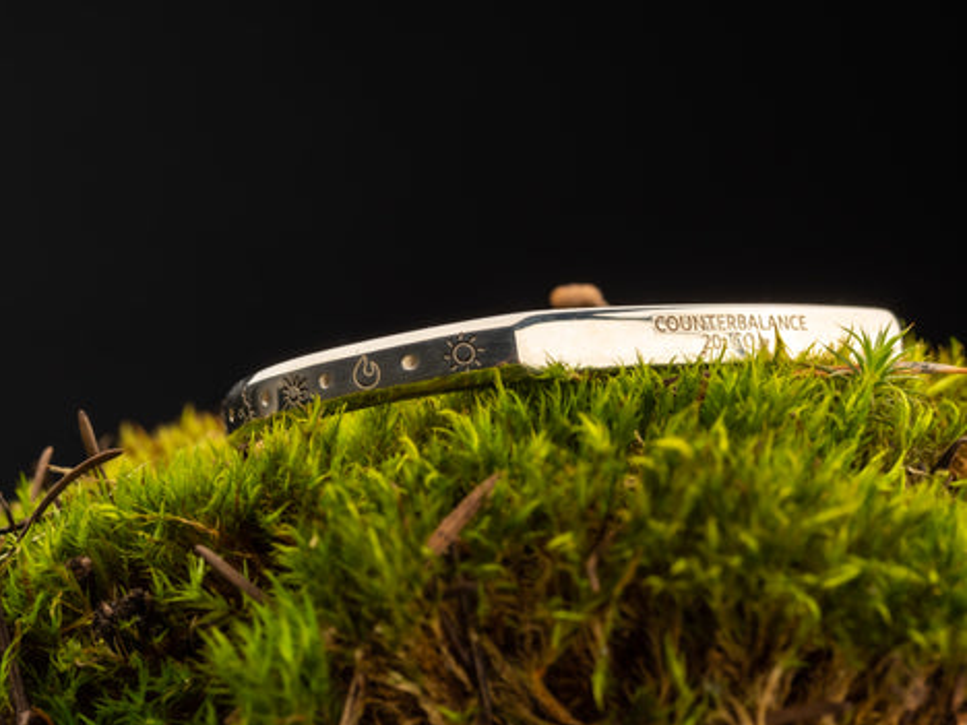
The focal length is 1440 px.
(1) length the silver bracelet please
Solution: Approx. 6.5 cm
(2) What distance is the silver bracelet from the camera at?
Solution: Approx. 13.5 cm
